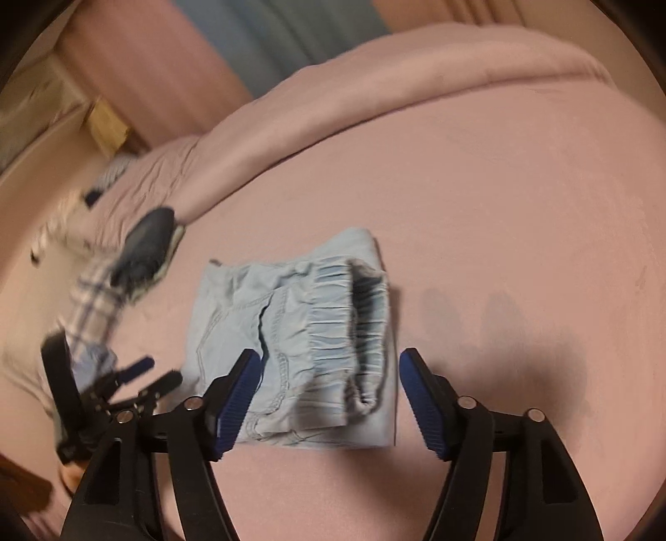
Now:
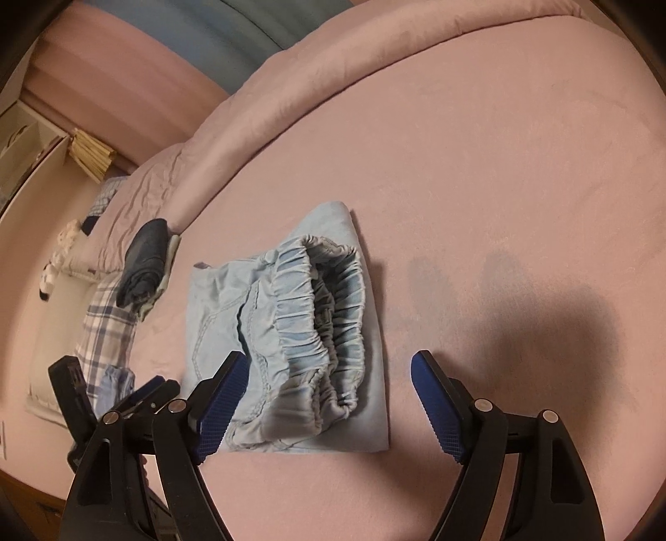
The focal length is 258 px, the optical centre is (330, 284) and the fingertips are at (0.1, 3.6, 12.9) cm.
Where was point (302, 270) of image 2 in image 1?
[343, 285]
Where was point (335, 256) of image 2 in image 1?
[367, 277]
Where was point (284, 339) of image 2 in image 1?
[316, 342]
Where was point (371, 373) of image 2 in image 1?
[386, 379]
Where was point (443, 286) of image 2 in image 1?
[451, 315]
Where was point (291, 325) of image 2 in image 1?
[326, 330]
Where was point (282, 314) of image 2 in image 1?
[317, 320]
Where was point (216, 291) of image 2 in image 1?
[232, 289]
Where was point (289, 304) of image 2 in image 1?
[325, 312]
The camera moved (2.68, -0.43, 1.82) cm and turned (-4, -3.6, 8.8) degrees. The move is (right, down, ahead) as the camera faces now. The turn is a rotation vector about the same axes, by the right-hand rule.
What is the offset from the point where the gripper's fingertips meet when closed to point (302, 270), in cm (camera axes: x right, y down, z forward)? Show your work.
In image 1: (343, 285)
Lens distortion: small
Without the rotation = (343, 285) rotated by (4, 3.6, -8.8) degrees = (358, 264)
Disparity in x = 358 − 302 = 56 px
Pixels from centre = 358 − 330 = 28 px
Depth = (focal length × move right − pixels from centre × move ahead) ÷ disparity = (258 × 2.68 − 28 × 1.82) ÷ 56 = (691.44 − 50.96) ÷ 56 = 640.48 ÷ 56 = 11.4 cm
Right of the camera = (x − centre x) × depth ÷ focal length = (302 − 330) × 11.4 ÷ 258 = -1.2 cm
Down from the camera = (y − centre y) × depth ÷ focal length = (270 − 284) × 11.4 ÷ 258 = -0.6 cm
Offset = (right, down, depth) − fingertips = (-1.2, -0.6, 11.4) − (0.1, 3.6, 12.9) = (-1.3, -4.2, -1.5) cm
Is that point where the fingertips would close? no
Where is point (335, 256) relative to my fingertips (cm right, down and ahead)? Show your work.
In image 1: (367, 277)
Lens distortion: small
Without the rotation = (367, 277) rotated by (4, 3.6, -8.8) degrees = (381, 252)
Disparity in x = 381 − 335 = 46 px
Pixels from centre = 381 − 330 = 51 px
Depth = (focal length × move right − pixels from centre × move ahead) ÷ disparity = (258 × 2.68 − 51 × 1.82) ÷ 46 = (691.44 − 92.82) ÷ 46 = 598.62 ÷ 46 = 13.0 cm
Right of the camera = (x − centre x) × depth ÷ focal length = (335 − 330) × 13.0 ÷ 258 = 0.3 cm
Down from the camera = (y − centre y) × depth ÷ focal length = (256 − 284) × 13.0 ÷ 258 = -1.4 cm
Offset = (right, down, depth) − fingertips = (0.3, -1.4, 13.0) − (0.1, 3.6, 12.9) = (0.2, -5.0, 0.1) cm
Is that point where the fingertips would close? no
